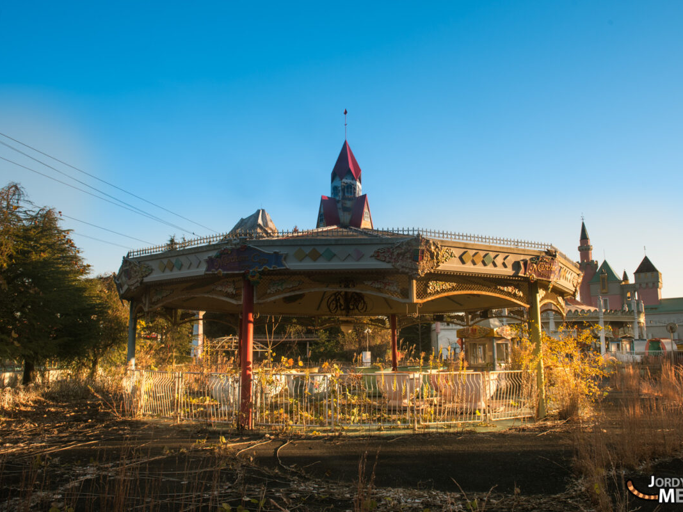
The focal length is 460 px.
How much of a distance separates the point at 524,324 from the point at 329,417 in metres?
7.29

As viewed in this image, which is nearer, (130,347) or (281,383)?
(281,383)

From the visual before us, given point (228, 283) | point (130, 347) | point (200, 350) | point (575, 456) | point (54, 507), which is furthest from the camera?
point (200, 350)

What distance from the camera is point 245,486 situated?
21.3ft

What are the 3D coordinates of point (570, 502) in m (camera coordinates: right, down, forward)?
(2.99, 3.23, 6.04)

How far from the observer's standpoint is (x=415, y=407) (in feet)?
35.0

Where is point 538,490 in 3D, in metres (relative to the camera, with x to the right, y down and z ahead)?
(2.82, 3.36, 6.60)

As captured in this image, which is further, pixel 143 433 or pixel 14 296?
pixel 14 296

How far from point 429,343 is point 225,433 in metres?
43.1

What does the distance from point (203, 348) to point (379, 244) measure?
568 inches

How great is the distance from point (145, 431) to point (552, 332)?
143 ft

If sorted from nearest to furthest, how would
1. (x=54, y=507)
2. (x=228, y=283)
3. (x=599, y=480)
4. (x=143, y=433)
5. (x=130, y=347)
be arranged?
(x=54, y=507), (x=599, y=480), (x=143, y=433), (x=228, y=283), (x=130, y=347)

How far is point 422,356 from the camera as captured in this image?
12459 mm

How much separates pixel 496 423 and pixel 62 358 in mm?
16488

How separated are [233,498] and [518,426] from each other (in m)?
8.06

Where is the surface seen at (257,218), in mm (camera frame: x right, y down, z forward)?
(-4631, -2050, 25460)

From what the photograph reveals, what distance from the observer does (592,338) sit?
43.1ft

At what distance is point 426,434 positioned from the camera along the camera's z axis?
1058 cm

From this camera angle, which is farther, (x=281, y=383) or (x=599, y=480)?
(x=281, y=383)

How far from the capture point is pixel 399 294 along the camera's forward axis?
12.0 metres

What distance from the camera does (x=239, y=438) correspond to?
33.4ft

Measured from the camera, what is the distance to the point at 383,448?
9.10m

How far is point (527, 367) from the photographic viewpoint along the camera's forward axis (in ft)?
42.8
